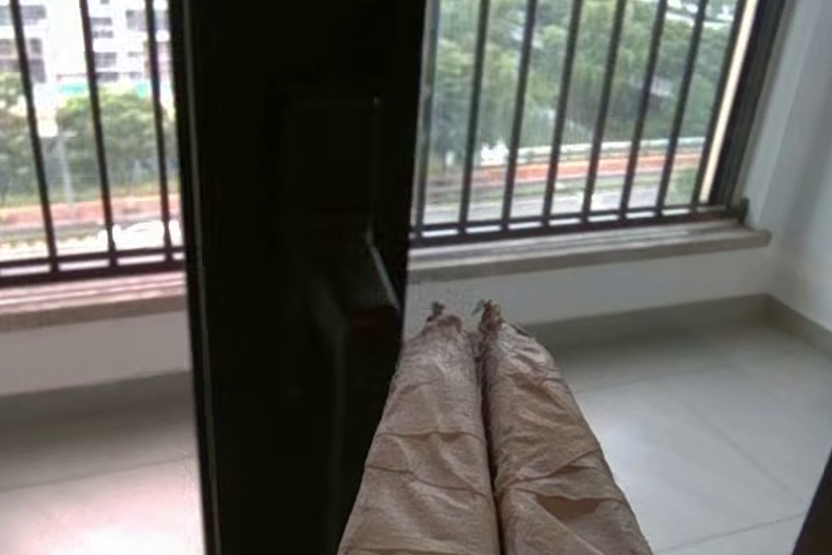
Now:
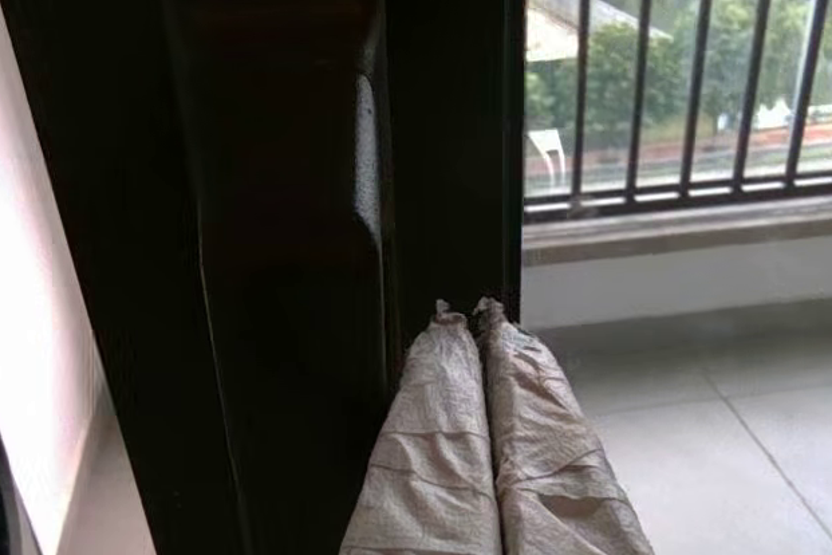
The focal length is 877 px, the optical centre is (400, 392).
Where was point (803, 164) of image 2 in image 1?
[514, 210]
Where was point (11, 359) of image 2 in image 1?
out of view
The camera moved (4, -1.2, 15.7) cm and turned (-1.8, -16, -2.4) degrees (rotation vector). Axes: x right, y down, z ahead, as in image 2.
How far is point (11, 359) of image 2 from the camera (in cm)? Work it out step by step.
Same point in image 1: out of view, so can't triangulate
Estimated depth ≈ 128.0 cm
